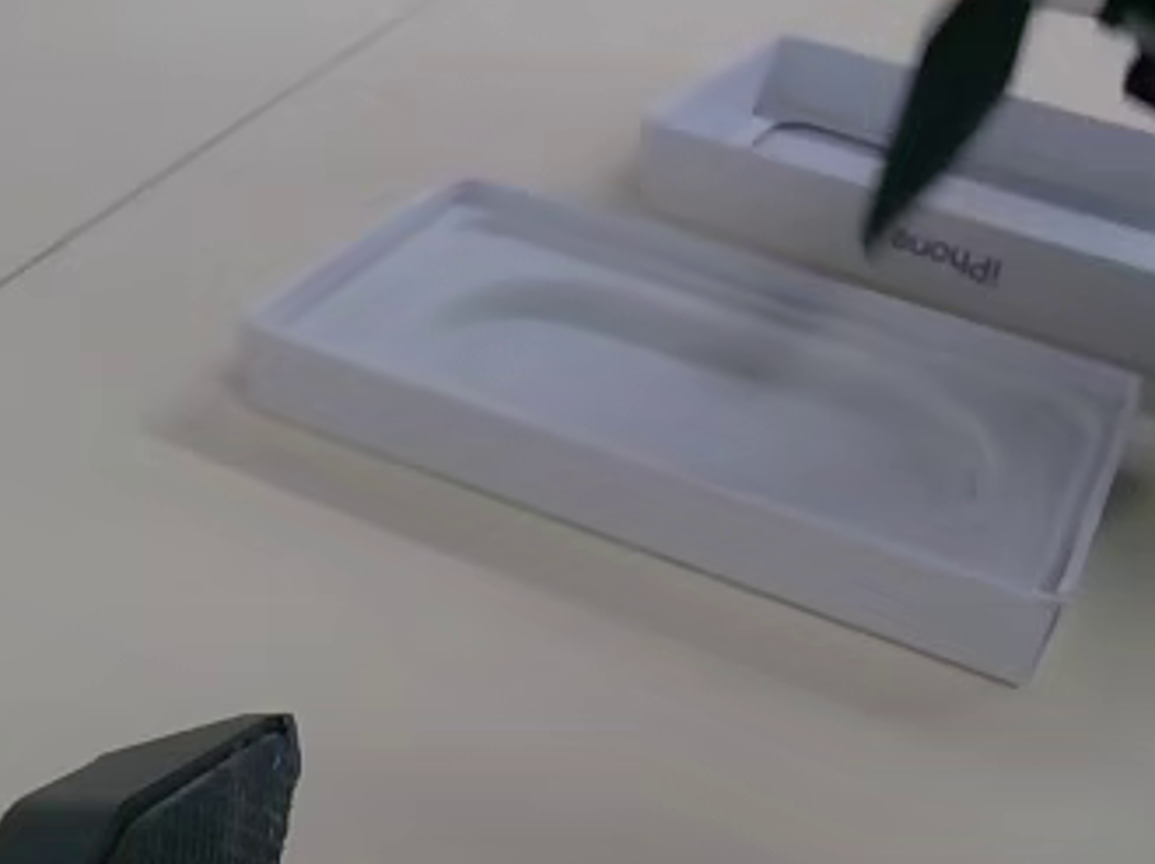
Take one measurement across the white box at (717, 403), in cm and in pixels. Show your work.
Real span ≈ 17.8 cm
Endpoints: (326, 265), (1088, 535)
Apparent span = √((1088 - 326)² + (535 - 265)²) = 808 px
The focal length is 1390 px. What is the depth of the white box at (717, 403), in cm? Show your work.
Distance from the camera = focal length · real span / apparent span = 1390 · 17.8 / 808 = 30.6 cm
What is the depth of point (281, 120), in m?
0.39
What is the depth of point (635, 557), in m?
0.26
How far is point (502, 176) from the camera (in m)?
0.38
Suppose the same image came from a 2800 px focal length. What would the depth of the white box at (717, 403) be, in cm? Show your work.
Distance from the camera = focal length · real span / apparent span = 2800 · 17.8 / 808 = 61.7 cm
